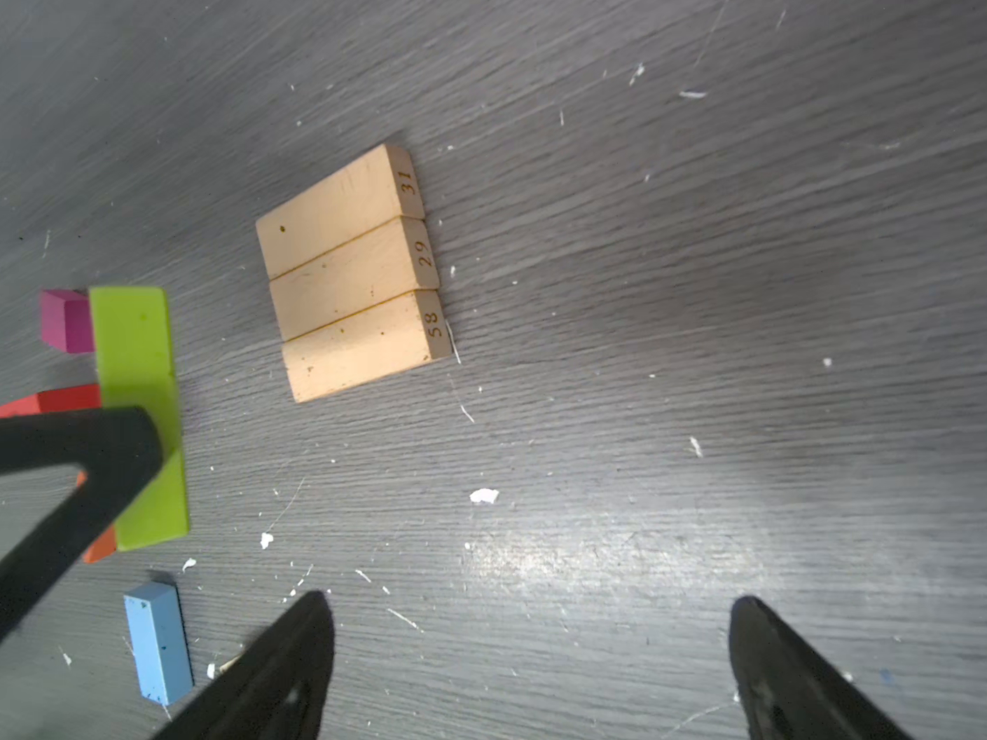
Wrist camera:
Does reaching the lime green block near (132,330) with the camera take a longer move than reaching the blue block near (150,604)? Answer: no
Compared with the lime green block near (132,330), does the blue block near (150,604) need the focus ring turned more toward infinity? Answer: yes
